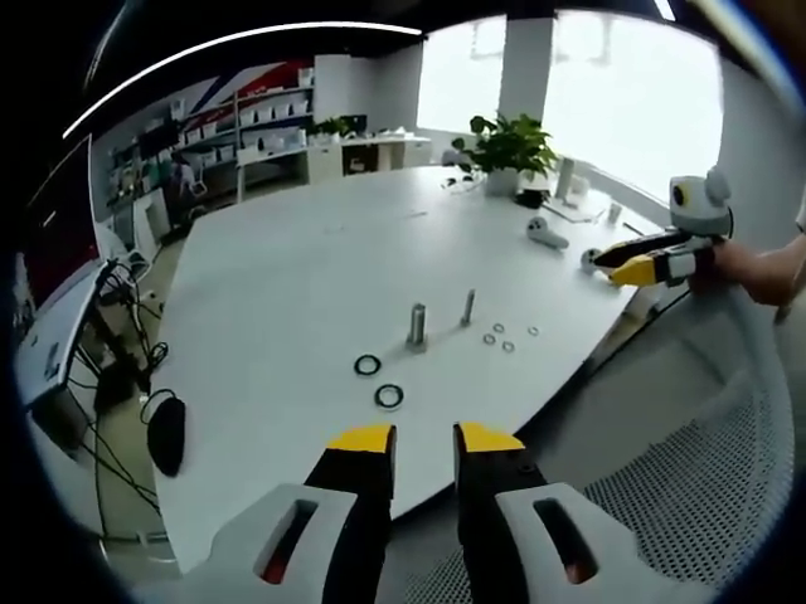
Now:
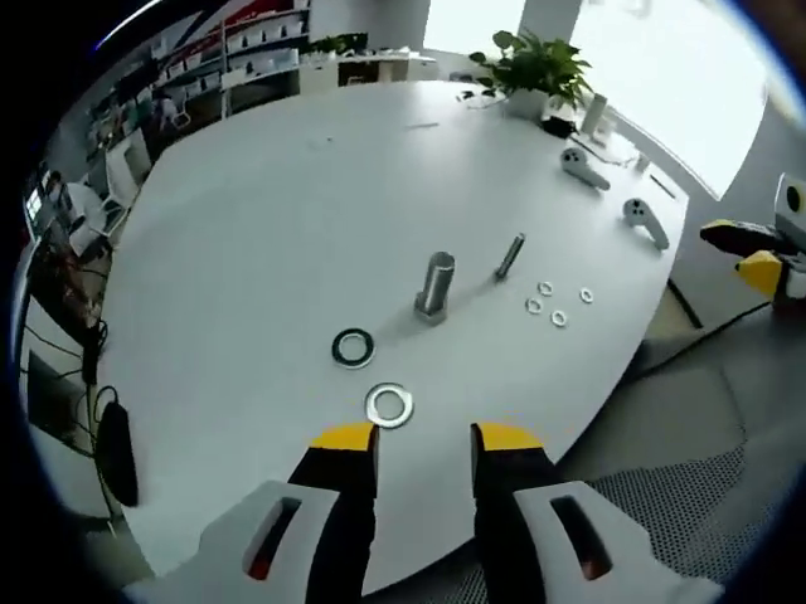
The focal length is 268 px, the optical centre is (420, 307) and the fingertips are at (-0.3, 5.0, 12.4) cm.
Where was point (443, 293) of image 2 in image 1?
[422, 330]
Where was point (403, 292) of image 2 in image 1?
[399, 333]
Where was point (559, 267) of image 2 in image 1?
[513, 312]
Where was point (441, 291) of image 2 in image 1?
[420, 328]
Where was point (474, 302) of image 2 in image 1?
[447, 339]
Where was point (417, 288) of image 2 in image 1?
[408, 330]
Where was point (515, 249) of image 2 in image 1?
[470, 302]
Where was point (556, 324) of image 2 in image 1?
[506, 350]
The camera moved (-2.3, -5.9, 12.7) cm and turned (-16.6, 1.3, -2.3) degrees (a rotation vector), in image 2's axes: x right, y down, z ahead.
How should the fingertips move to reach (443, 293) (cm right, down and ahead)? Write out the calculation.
In image 1: (422, 330)
Lens distortion: small
With the camera's turn undone = (422, 330) rotated by (16.6, -1.3, 2.3) degrees = (417, 251)
Parallax in y = 251 - 293 = -42 px
Pixels from centre = 251 - 307 = -56 px
Depth = (focal length * move down - pixels from centre * move ahead) / parallax = (268 * (-5.9) - (-56) * 12.7) / (-42) = (-1581.2 - (-711.2)) / (-42) = -870 / (-42) = 20.7 cm
Right of the camera = (x - centre x) * depth / focal length = (443 - 420) * 20.7 / 268 = 1.8 cm
Down from the camera = (y - centre y) * depth / focal length = (293 - 307) * 20.7 / 268 = -1.1 cm
From the fingertips = (right, down, depth) - fingertips = (1.8, -1.1, 20.7) - (-0.3, 5.0, 12.4) = (2.1, -6.1, 8.3) cm
Would the fingertips close on that exact spot? no
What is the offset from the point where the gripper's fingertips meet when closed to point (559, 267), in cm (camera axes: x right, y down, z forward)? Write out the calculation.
In image 1: (513, 312)
Lens distortion: too large to triangulate
Depth by eye ≈ 29.6 cm
Right of the camera ≈ 17.2 cm
Down from the camera ≈ -4.9 cm
From the fingertips = (right, down, depth) - fingertips = (17.2, -4.9, 29.6) - (-0.3, 5.0, 12.4) = (17.5, -9.9, 17.2) cm
Would the fingertips close on that exact spot? no
